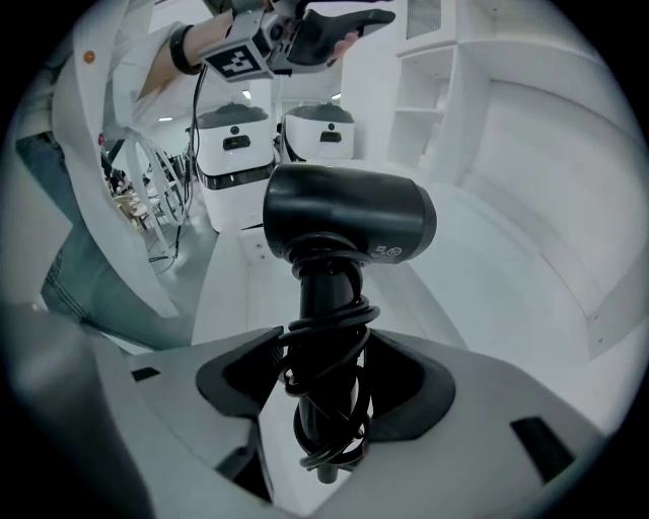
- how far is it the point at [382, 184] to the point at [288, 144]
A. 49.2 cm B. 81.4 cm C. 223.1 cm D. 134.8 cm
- D.
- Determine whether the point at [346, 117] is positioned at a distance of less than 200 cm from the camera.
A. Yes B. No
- A.
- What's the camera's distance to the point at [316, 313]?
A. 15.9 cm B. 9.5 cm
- B.
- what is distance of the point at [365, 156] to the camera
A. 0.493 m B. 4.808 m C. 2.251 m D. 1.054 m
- D.
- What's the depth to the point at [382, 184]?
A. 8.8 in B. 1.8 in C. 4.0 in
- C.
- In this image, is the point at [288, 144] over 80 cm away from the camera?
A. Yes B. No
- A.
